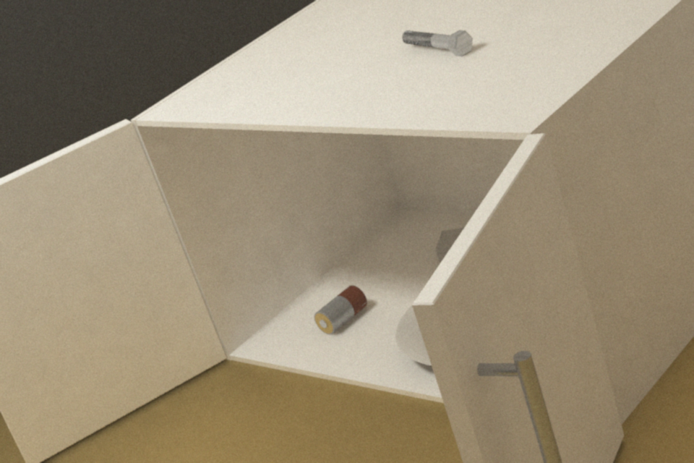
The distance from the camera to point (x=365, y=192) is 4.8 ft.
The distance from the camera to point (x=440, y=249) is 4.5 ft.
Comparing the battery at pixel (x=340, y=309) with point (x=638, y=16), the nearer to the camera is point (x=638, y=16).
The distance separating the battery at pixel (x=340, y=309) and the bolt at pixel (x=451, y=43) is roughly 1.0 ft.
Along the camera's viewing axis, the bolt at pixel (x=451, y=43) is 3.7 ft out.
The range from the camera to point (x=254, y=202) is 4.4 ft.
